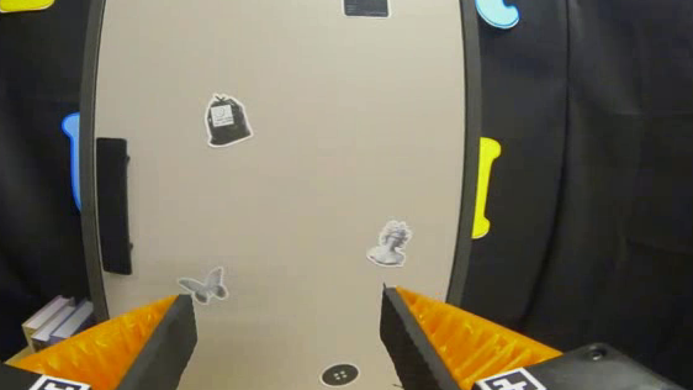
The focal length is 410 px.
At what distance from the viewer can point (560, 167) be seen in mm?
907

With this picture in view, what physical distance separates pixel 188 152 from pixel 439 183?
0.228 metres

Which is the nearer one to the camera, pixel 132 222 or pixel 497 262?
pixel 132 222

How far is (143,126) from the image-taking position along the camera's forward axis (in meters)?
0.316

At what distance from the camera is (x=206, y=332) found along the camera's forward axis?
1.208 feet

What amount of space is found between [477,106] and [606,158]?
0.623 meters

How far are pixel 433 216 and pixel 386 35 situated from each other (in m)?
0.190

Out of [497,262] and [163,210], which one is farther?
[497,262]

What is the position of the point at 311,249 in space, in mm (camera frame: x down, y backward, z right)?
(57, -357, -30)

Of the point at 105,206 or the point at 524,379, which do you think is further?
the point at 105,206

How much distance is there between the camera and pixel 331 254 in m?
0.360

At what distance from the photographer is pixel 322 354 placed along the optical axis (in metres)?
0.388

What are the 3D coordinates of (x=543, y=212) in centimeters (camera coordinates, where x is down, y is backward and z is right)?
(7.6, -95.9, 51.9)

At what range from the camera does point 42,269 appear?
2.394ft

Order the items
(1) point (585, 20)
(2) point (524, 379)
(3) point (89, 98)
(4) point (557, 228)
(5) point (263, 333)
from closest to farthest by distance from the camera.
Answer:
1. (2) point (524, 379)
2. (3) point (89, 98)
3. (5) point (263, 333)
4. (1) point (585, 20)
5. (4) point (557, 228)

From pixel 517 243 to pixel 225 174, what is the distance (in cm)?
89.9

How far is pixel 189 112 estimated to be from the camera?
12.53 inches

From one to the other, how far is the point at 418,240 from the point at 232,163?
187 mm

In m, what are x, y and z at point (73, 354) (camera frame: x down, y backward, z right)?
(0.066, -0.098, -0.083)

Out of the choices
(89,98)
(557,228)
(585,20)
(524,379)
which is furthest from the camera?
(557,228)

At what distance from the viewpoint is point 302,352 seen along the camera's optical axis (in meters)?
0.385

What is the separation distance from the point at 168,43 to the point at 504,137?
33.40 inches

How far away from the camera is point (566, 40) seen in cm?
82.9
